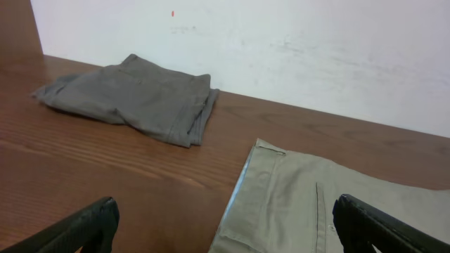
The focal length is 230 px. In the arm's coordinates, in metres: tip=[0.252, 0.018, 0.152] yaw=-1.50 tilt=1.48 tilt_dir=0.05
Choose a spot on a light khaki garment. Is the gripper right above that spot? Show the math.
Light khaki garment: pixel (277, 221)
Going straight down, the gripper lands: below the picture
Offset right in the picture ≈ 0.099 m
Offset up in the picture ≈ 0.121 m
Picture right, in the arm's axes = (cos(yaw), sin(yaw)) = (cos(-1.50), sin(-1.50)) = (0.071, -0.997)
Picture up, in the arm's axes = (-sin(yaw), cos(yaw)) = (0.997, 0.071)
Move = offset right · picture right + offset up · picture up = 0.099 · (0.071, -0.997) + 0.121 · (0.997, 0.071) = (0.128, -0.090) m
Target = tip + move = (0.252, 0.018) + (0.128, -0.090) = (0.380, -0.072) m
Length of the move = √(0.128² + (-0.090)²) = 0.156 m
Lined up (within 0.02 m)? 0.156 ≥ 0.02, so no
